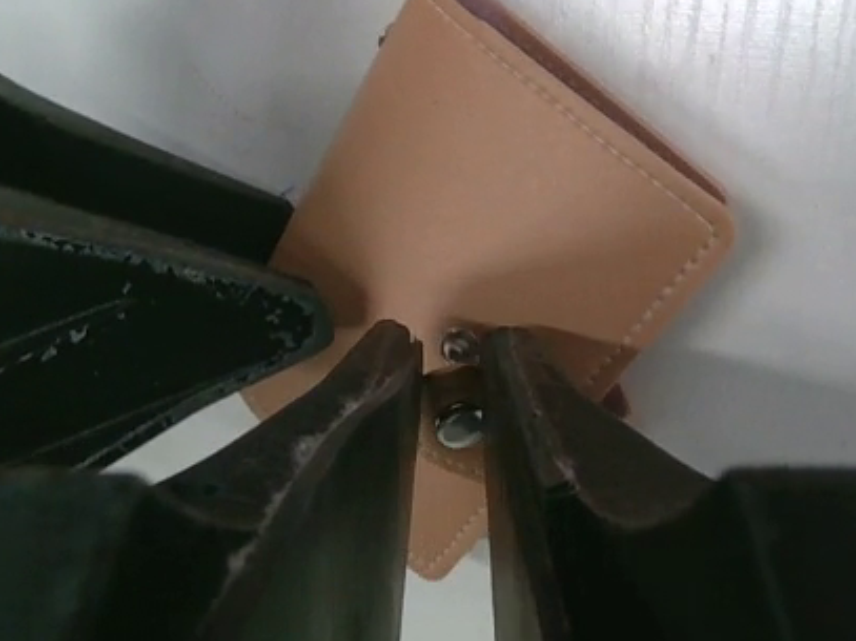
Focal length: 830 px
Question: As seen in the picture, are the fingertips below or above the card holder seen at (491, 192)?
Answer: Below.

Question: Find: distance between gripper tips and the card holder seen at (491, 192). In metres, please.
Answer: 0.029 m.

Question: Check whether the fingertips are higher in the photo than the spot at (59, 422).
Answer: Yes.

